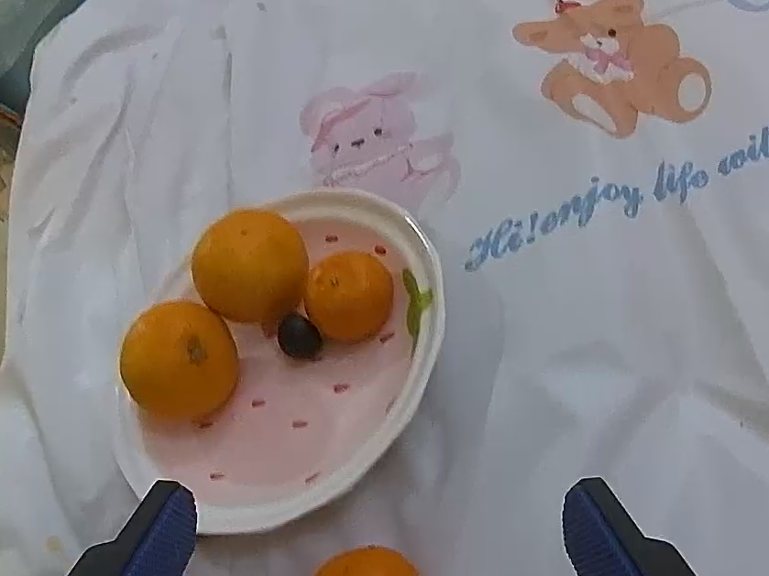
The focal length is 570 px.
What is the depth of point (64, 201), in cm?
43.5
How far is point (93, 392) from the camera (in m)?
0.328
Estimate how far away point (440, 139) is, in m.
0.314
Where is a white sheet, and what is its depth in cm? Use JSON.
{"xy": [723, 371], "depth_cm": 19.5}
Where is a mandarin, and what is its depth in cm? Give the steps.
Location: (349, 295)
Edges: (349, 249), (349, 343)
Size in the image = 343 − 249 = 94 px
Actual size ≈ 4.6 cm
Distance = focal length × actual size / size in the image = 570 × 4.6 / 94 = 27.9 cm
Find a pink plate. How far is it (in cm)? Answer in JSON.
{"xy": [311, 453], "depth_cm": 26.2}
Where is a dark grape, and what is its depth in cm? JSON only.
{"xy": [299, 336], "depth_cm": 28.2}
